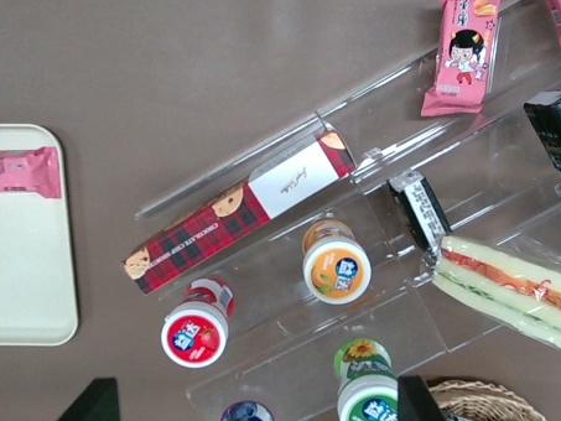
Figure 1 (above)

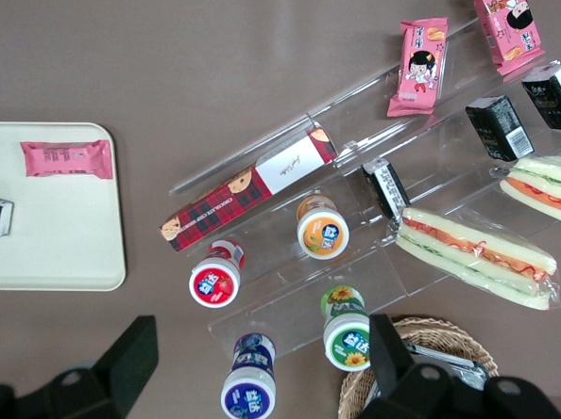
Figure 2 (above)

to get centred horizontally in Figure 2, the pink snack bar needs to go left.
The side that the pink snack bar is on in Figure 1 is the right.
